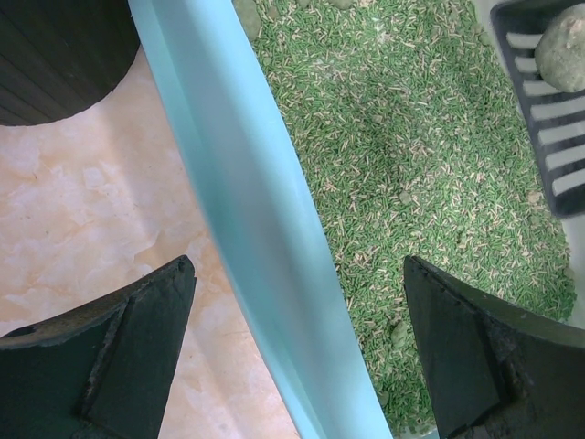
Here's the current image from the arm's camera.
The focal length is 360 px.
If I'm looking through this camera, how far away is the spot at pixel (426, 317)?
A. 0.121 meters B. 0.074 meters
A
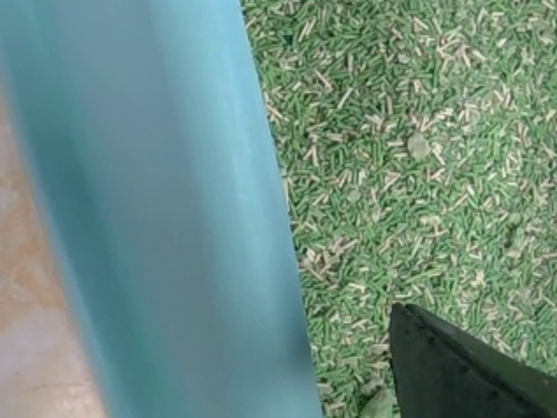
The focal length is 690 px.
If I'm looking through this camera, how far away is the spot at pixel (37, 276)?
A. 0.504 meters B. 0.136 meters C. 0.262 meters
C
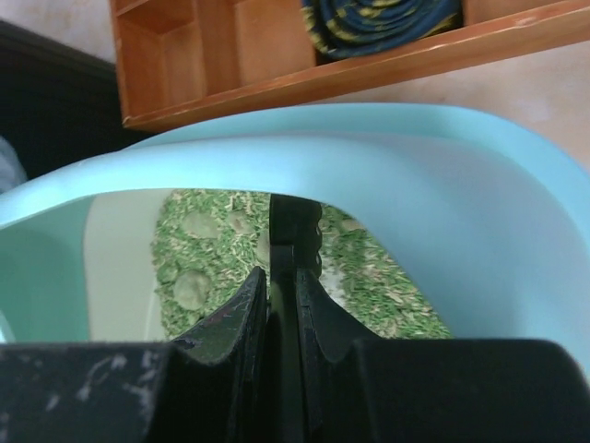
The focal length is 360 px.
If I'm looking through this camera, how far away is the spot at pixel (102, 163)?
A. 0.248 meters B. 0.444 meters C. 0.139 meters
C
